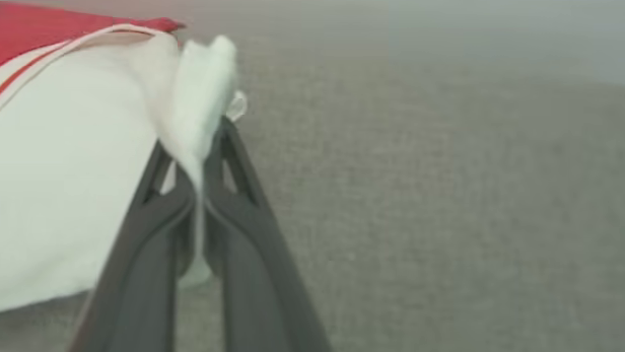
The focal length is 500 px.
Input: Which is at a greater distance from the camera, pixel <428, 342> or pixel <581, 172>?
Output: Pixel <581, 172>.
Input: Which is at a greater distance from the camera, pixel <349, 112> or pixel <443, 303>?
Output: Pixel <349, 112>.
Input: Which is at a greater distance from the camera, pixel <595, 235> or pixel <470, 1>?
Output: Pixel <470, 1>.
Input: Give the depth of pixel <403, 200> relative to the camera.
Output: 23.5 cm.
